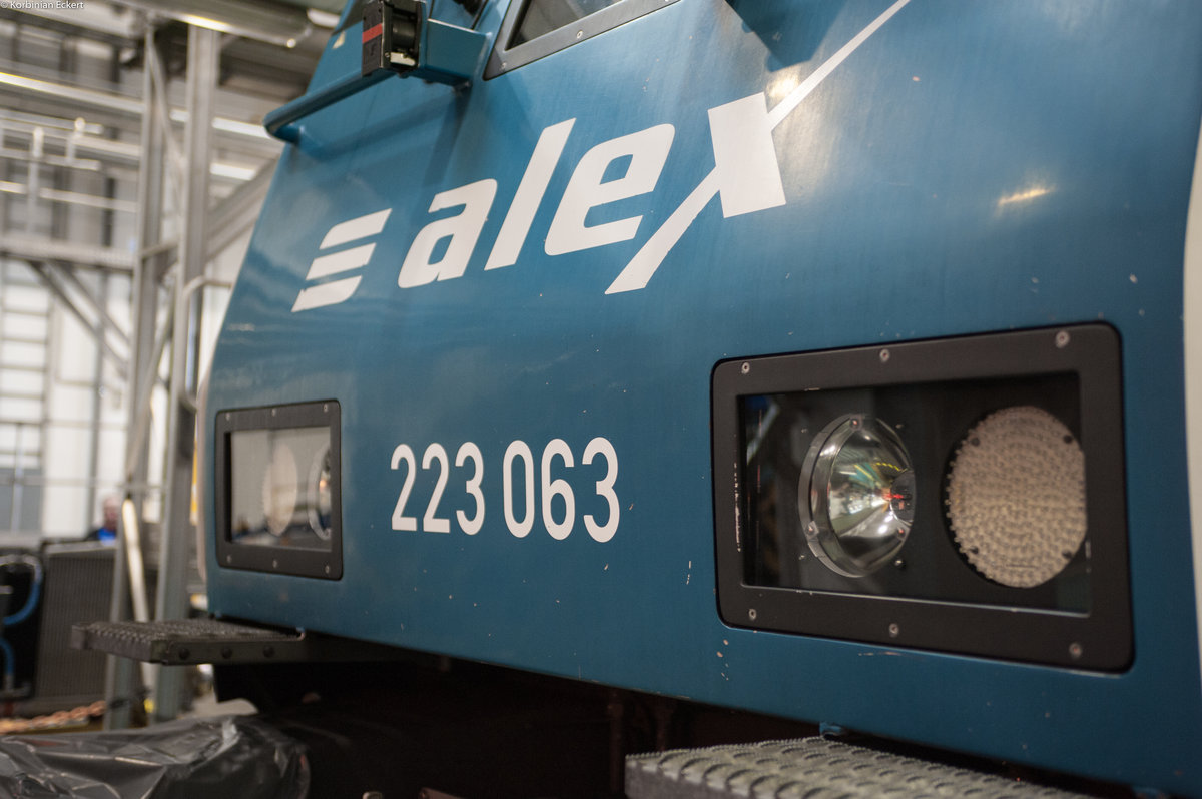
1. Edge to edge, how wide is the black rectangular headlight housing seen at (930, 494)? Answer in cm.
I'd estimate 51.2 cm.
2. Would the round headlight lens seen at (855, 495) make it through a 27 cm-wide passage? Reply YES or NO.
YES
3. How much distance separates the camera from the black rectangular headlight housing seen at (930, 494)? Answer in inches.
That's 82.9 in.
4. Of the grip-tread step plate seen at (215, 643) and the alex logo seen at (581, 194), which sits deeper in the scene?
The grip-tread step plate is farther.
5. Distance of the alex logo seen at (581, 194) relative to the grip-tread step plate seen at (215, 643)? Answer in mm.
They're about 1144 mm apart.
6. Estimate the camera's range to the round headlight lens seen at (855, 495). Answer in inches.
About 86.6 in from the camera.
